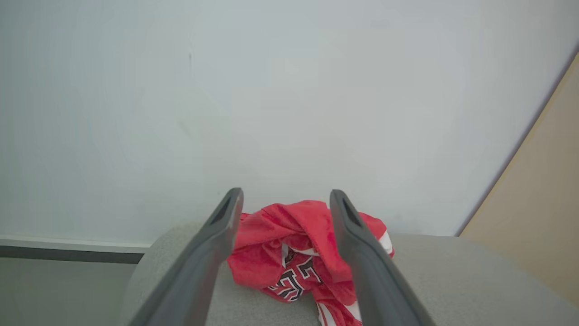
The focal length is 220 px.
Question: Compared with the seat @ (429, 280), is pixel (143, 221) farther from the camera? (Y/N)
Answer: Y

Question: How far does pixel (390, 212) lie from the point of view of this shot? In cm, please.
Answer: The depth is 91.3 cm.

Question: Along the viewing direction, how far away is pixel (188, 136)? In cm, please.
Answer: Depth: 54.4 cm.

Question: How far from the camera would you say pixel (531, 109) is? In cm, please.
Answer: That's 90.8 cm.

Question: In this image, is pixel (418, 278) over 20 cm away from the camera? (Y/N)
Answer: Y

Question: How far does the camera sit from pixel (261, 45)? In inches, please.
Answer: Estimated at 19.8 in.

